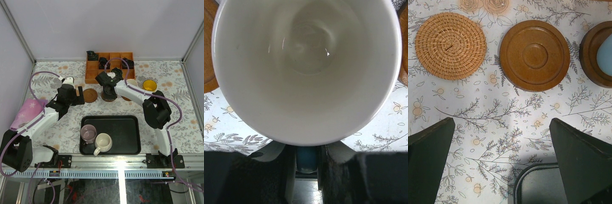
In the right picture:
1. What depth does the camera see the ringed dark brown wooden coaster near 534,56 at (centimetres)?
26.3 cm.
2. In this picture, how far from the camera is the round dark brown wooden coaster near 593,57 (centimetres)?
27.3 cm.
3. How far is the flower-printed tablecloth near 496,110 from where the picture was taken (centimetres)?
25.7 cm.
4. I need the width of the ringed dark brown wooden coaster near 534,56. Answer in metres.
0.107 m.
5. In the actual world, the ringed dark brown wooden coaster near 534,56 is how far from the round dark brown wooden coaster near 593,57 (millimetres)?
97 mm.
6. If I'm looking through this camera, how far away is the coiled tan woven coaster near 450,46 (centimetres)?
24.5 cm.
